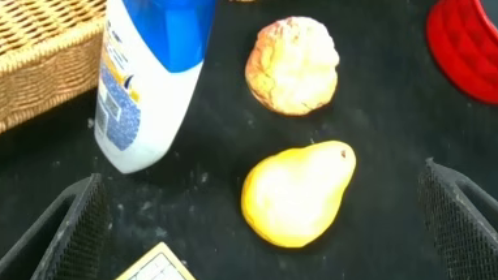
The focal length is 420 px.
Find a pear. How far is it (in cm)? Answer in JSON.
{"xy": [297, 180], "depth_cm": 27.6}
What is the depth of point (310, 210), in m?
0.280
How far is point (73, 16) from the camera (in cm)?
31.7
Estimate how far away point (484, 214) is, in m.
0.098
